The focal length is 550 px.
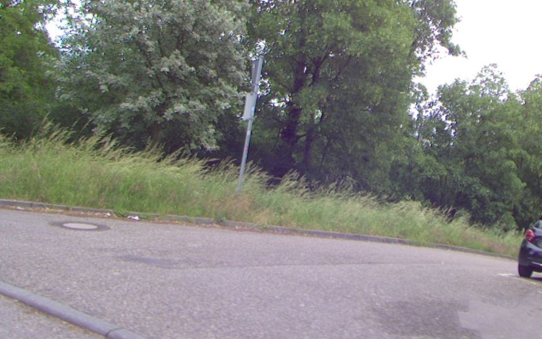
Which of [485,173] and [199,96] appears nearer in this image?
[199,96]

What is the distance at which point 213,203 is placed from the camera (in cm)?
1130

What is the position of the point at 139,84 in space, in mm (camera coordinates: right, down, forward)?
(-3550, -2252, 15960)

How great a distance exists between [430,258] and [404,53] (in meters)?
8.08

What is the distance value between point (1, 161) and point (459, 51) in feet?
144

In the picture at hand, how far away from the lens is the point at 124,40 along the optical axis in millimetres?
14418

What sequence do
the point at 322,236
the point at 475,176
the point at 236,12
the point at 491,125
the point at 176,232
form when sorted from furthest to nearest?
1. the point at 475,176
2. the point at 491,125
3. the point at 236,12
4. the point at 322,236
5. the point at 176,232

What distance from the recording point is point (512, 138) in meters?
32.6

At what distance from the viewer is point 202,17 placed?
15.0 meters

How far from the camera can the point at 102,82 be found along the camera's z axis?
14850 millimetres

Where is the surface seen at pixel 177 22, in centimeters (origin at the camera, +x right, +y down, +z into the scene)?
(-228, -357, 1434)

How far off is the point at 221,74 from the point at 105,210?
816 centimetres

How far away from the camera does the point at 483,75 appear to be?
188 feet

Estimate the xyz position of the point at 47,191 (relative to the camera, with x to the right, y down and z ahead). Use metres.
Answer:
(-3.58, 0.33, 9.76)

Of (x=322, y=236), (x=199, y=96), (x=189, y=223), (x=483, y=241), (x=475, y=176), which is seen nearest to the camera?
(x=189, y=223)

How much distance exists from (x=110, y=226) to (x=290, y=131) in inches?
755

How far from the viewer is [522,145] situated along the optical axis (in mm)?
35071

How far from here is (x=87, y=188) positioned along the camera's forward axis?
10081 mm

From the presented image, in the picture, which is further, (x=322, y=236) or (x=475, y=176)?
(x=475, y=176)

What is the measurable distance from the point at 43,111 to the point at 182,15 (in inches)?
329

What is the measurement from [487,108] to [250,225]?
2878 centimetres

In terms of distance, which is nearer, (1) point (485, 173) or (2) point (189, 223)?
(2) point (189, 223)

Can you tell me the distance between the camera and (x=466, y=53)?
5065 cm
